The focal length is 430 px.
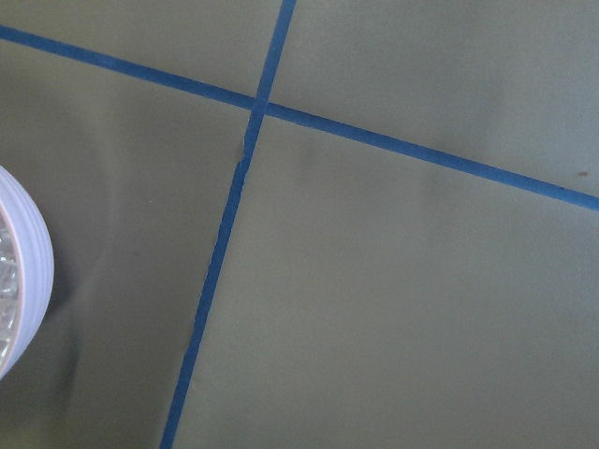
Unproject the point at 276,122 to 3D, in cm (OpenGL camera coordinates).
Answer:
(-1.9, 7.9, -33.7)

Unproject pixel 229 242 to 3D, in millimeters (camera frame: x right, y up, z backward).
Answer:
(-56, -16, -344)

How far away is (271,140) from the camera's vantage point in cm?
33.8

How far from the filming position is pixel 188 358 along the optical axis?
0.352 m

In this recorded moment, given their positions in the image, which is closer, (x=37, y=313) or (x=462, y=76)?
(x=37, y=313)

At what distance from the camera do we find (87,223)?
34.2 centimetres

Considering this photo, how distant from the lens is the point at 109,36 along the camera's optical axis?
331 mm

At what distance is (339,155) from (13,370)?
1.038 feet

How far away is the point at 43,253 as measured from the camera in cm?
28.0

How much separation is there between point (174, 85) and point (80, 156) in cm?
9.2

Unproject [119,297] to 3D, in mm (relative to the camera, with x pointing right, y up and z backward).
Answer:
(-145, -60, -347)

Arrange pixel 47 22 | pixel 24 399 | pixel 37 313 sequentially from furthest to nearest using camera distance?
pixel 24 399, pixel 47 22, pixel 37 313

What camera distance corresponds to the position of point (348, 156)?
0.339 meters

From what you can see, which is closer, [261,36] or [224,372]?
[261,36]

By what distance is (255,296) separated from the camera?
13.70 inches

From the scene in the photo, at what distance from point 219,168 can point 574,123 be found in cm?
28.0

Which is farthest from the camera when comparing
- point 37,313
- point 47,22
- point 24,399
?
point 24,399

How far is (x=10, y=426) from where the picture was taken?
355mm

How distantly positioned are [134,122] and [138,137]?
0.041 feet

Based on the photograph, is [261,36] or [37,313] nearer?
[37,313]

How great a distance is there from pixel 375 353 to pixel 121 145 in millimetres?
261

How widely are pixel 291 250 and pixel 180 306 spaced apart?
101mm

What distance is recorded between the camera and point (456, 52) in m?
0.333
